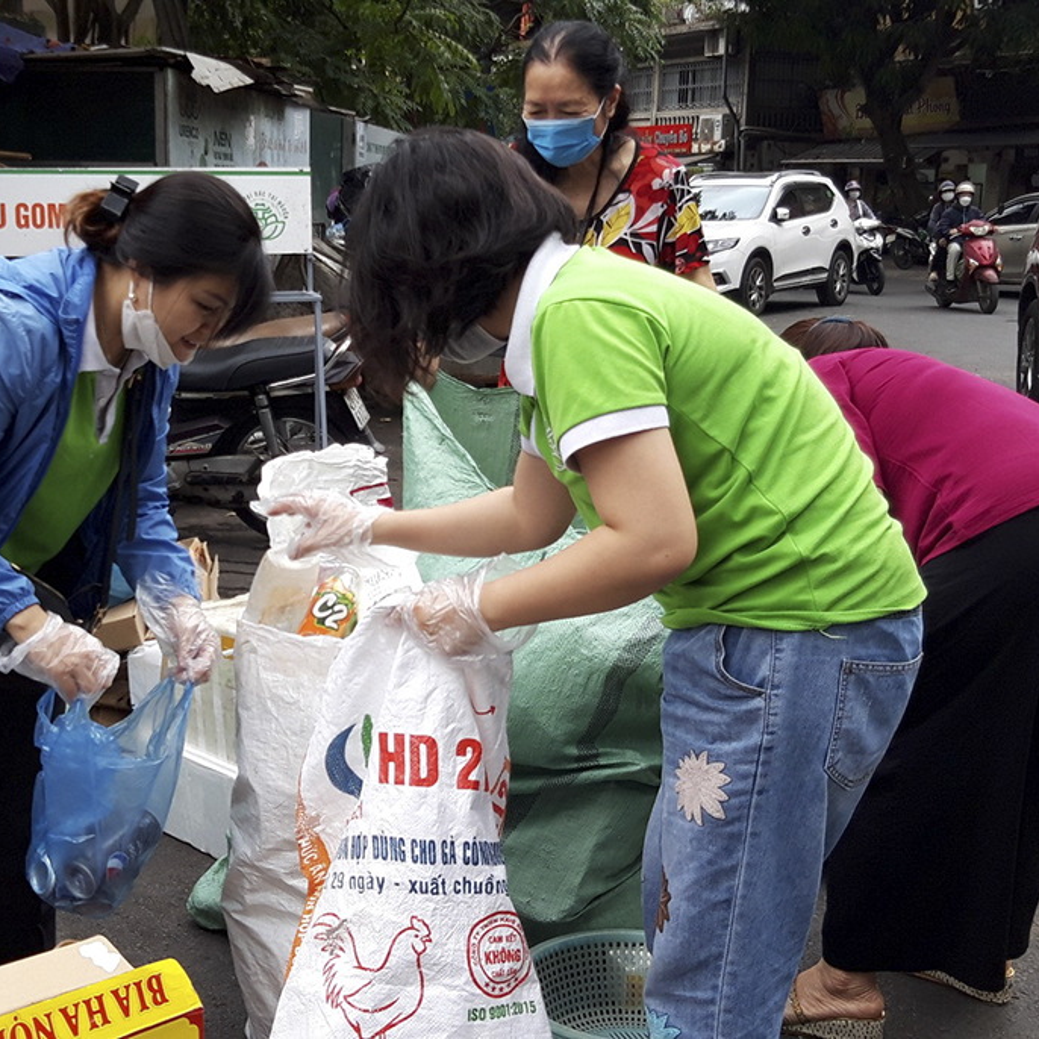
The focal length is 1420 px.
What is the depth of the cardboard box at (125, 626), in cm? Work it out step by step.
Endpoints: (94, 635), (141, 615)
Actual span: about 13.2 cm
Span in the image = sqrt((141 - 94)^2 + (635 - 615)^2) = 51 px
Depth = focal length * actual span / span in the image = 1420 * 13.2 / 51 = 367.5 cm
